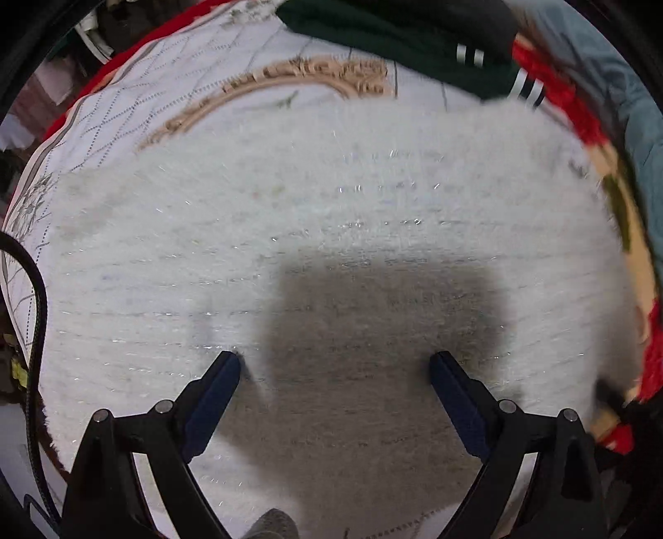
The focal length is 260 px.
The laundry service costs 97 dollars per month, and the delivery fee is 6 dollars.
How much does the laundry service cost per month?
The laundry service costs 97 dollars per month.

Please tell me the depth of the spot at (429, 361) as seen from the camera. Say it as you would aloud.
twelve centimetres

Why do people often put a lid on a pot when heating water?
A lid keeps the heat in, so the water boils faster.

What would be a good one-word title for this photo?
Fabrics

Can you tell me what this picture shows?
My two black gripper fingers are over a fuzzy white piece of fabric spread on a patterned cover, with dark green and blue cloth near the top and right edges.

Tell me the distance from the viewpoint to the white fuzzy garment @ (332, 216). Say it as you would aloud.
fourteen centimetres

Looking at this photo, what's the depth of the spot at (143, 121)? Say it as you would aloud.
eighteen centimetres

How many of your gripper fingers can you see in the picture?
I can see two gripper fingers.

